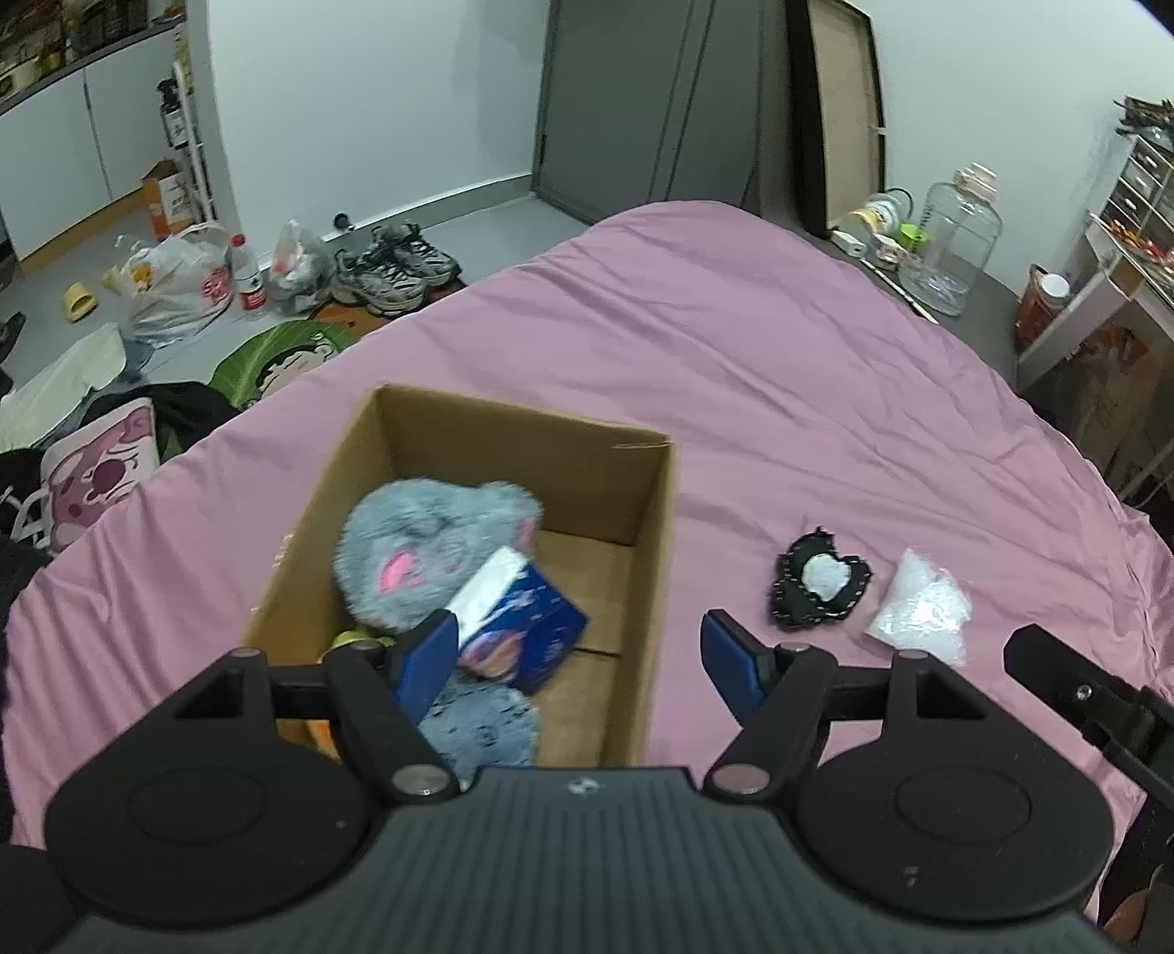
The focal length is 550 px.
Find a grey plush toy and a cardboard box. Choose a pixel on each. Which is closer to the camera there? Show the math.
Grey plush toy: pixel (413, 541), depth ≈ 24.6 cm
Cardboard box: pixel (601, 481), depth ≈ 27.6 cm
Compare the depths: 24.6 < 27.6
Closer to the camera: grey plush toy
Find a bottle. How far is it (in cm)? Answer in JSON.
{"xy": [246, 276], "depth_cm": 98.9}
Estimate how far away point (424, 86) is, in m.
1.033
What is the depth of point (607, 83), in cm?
113.6
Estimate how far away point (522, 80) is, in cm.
120.8
